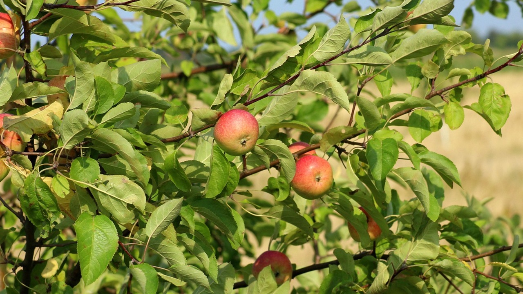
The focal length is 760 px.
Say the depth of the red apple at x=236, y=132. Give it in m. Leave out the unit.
0.970
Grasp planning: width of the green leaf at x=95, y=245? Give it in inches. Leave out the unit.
2.0
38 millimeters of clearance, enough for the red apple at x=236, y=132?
nope
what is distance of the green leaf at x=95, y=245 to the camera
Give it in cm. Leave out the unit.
92.2
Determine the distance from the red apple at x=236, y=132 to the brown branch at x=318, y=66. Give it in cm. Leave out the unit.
14.9
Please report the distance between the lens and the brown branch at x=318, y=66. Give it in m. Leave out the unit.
1.020
